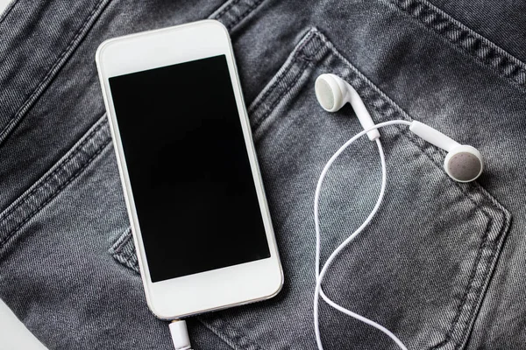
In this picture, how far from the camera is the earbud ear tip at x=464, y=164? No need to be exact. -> The picture puts the earbud ear tip at x=464, y=164 at a depth of 12 inches.
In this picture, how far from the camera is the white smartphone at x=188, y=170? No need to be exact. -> The picture puts the white smartphone at x=188, y=170 at a depth of 13 inches.
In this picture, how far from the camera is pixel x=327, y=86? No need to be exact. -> The picture puts pixel x=327, y=86 at a depth of 13 inches.
